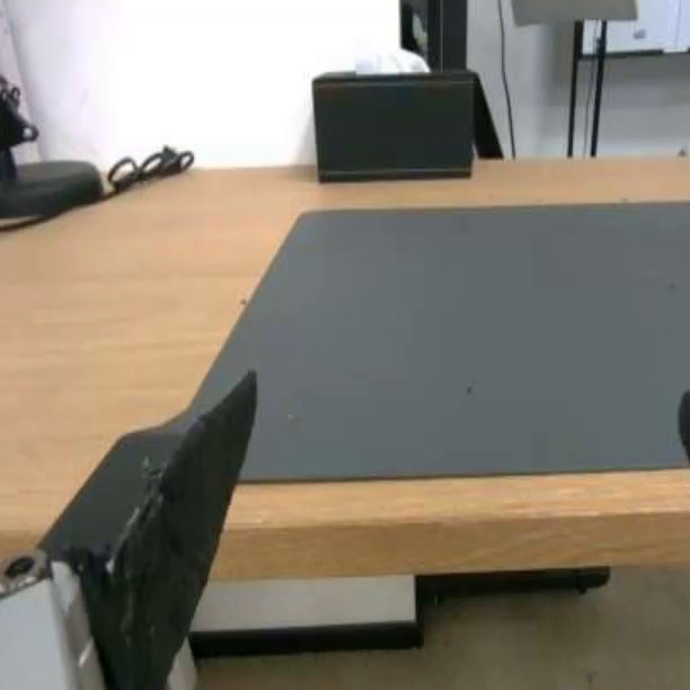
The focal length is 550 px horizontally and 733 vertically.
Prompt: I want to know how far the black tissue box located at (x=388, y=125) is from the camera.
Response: 69.0 centimetres

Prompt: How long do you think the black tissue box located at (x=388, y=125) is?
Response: 19.9 centimetres

